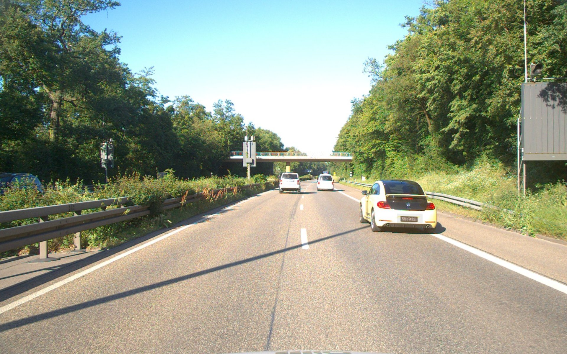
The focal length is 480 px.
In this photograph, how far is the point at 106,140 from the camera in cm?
4665

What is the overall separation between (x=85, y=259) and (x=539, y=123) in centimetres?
1614

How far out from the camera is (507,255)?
9.86m

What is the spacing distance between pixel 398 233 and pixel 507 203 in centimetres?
552

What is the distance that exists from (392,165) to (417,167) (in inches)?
538

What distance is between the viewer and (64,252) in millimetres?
9979

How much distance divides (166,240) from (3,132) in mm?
27213

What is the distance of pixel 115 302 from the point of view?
570 centimetres

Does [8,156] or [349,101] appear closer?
[8,156]

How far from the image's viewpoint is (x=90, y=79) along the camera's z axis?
38441mm

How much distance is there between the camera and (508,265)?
8640mm

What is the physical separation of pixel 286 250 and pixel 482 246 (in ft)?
15.3

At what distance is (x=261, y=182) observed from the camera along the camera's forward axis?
49.1m

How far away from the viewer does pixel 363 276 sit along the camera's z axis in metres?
7.40

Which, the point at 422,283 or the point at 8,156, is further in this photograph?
the point at 8,156

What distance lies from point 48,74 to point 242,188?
15.6 metres

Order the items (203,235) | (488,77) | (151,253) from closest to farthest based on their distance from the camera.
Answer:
(151,253) < (203,235) < (488,77)

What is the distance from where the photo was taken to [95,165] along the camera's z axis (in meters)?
47.9

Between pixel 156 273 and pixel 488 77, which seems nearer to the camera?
pixel 156 273

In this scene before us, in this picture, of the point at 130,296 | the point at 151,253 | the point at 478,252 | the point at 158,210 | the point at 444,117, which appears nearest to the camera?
the point at 130,296

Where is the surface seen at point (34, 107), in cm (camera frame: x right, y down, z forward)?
(-1683, -422, 3166)

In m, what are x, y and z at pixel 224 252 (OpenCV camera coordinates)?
(-1.25, 1.47, 9.36)

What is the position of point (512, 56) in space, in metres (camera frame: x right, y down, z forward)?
(9.17, -4.59, 19.52)
